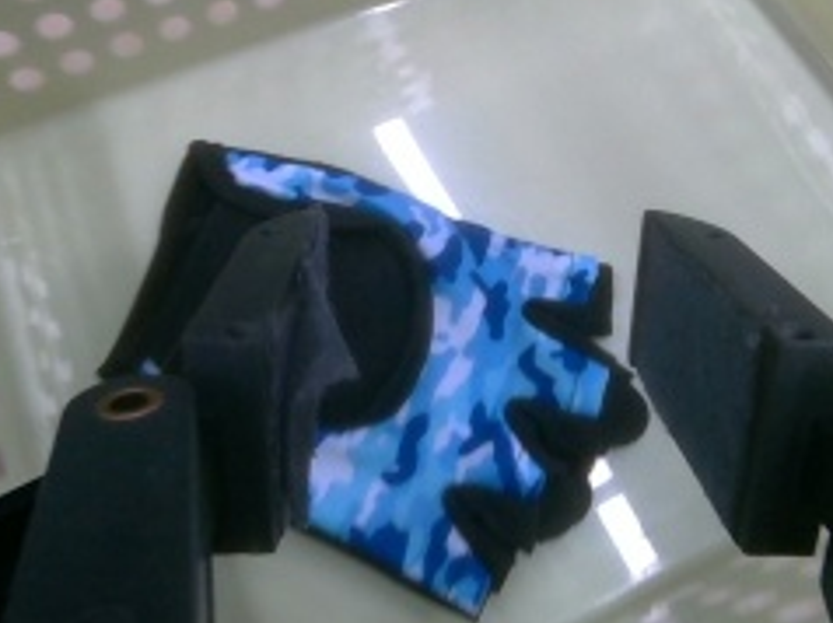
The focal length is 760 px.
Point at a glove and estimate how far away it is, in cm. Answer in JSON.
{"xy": [477, 414], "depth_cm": 18.7}
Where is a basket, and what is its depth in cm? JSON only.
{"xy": [596, 1], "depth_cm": 25.8}
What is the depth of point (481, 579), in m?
0.169
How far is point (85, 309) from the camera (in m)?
0.214
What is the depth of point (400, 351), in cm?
18.4
